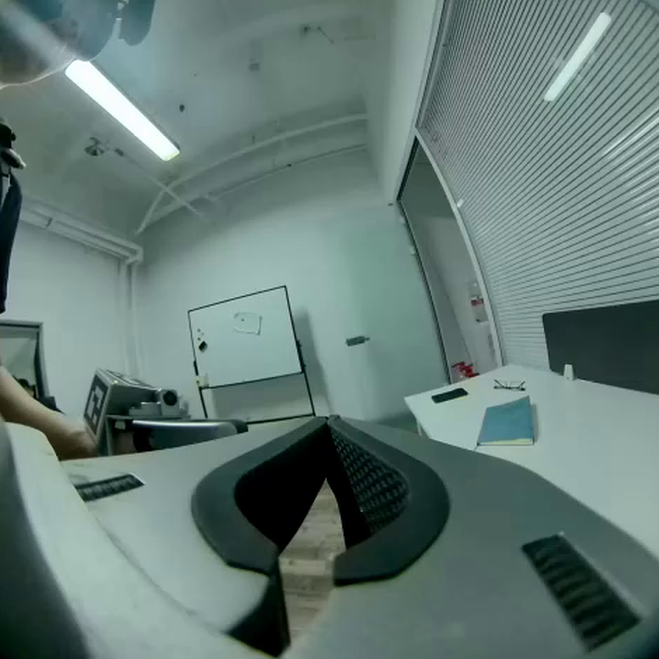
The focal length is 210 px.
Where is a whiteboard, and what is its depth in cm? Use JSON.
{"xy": [248, 335], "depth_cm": 204.1}
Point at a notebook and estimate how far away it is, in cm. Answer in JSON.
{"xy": [506, 422], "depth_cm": 45.2}
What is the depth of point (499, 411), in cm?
52.1
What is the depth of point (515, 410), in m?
0.477
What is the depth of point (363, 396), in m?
1.960
